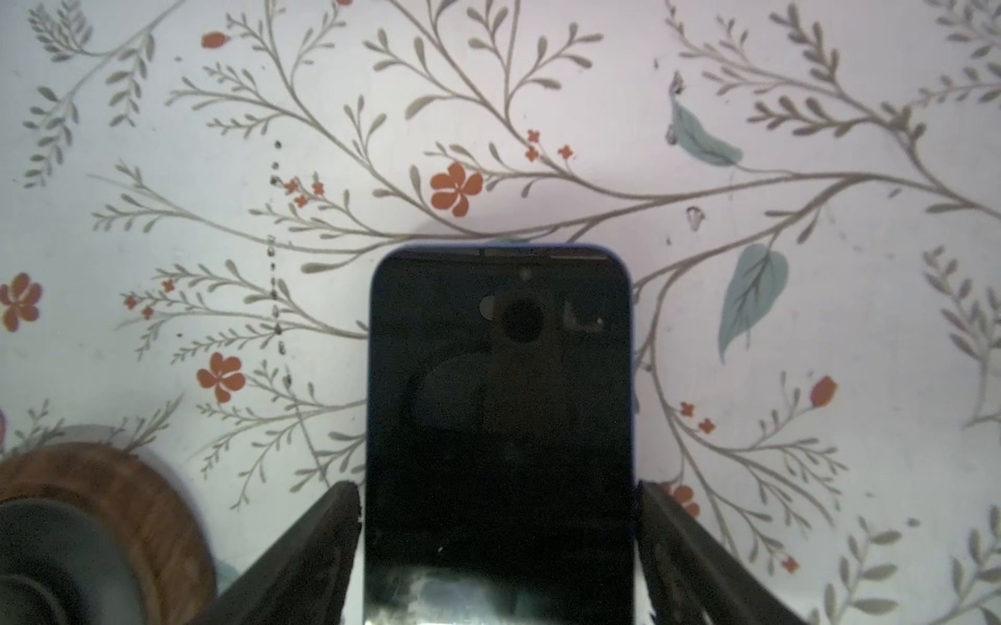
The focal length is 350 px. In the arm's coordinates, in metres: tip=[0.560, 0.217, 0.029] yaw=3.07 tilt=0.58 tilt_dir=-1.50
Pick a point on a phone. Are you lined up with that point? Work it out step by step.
Phone: pixel (498, 476)
Spot straight below the gripper: (493, 502)
Error right in the picture ≈ 0.001 m
Error up in the picture ≈ 0.007 m
Picture right, in the arm's axes = (cos(yaw), sin(yaw)) = (cos(3.07), sin(3.07)) = (-0.997, 0.072)
Picture up, in the arm's axes = (-sin(yaw), cos(yaw)) = (-0.072, -0.997)
Move = error right * picture right + error up * picture up = 0.001 * (-0.997, 0.072) + 0.007 * (-0.072, -0.997) = (-0.002, -0.007) m
Target = tip + move = (0.560, 0.217) + (-0.002, -0.007) = (0.558, 0.210) m
Length of the move = sqrt((-0.002)^2 + (-0.007)^2) = 0.007 m
Lined up (within 0.02 m)? 0.007 < 0.02, so yes
